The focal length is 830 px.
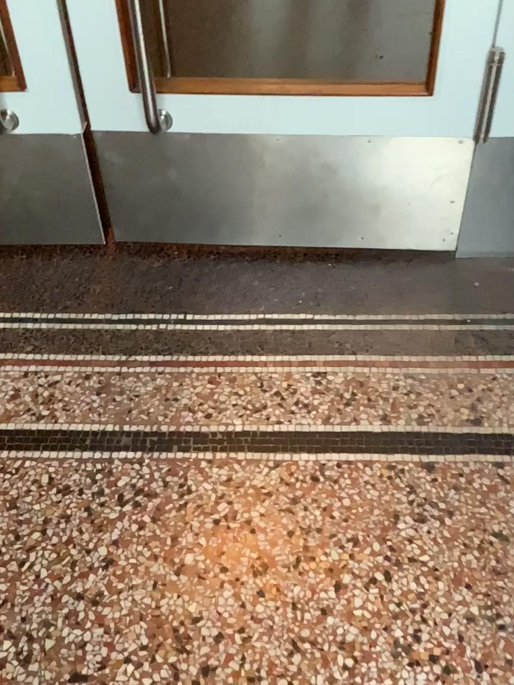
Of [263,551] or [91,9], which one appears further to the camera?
[91,9]

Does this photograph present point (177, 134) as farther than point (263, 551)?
Yes

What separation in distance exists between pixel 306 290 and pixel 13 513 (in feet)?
2.72

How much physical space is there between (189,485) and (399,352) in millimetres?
554

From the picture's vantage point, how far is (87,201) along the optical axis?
6.49ft

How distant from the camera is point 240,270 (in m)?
2.01

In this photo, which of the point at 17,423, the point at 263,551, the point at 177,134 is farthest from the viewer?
the point at 177,134

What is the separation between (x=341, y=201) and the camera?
6.32ft

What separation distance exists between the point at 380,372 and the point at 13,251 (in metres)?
0.96

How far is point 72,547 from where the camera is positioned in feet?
4.85

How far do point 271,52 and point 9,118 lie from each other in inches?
48.8

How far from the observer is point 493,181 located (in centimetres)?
185

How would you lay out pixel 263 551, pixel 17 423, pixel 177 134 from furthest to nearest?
1. pixel 177 134
2. pixel 17 423
3. pixel 263 551

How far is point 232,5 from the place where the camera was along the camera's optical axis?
119 inches

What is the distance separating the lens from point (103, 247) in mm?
2055

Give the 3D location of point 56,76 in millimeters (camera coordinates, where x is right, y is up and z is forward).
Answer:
(-418, 557, 1764)

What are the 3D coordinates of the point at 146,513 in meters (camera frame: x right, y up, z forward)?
(-0.20, -0.31, 1.52)

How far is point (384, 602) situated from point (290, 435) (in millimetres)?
395

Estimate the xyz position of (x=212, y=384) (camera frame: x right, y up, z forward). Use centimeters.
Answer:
(-9, -9, 175)

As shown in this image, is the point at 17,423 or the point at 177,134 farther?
the point at 177,134

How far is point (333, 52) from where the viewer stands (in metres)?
2.81

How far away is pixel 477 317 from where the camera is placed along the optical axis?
186cm

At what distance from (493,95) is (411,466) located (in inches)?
30.8
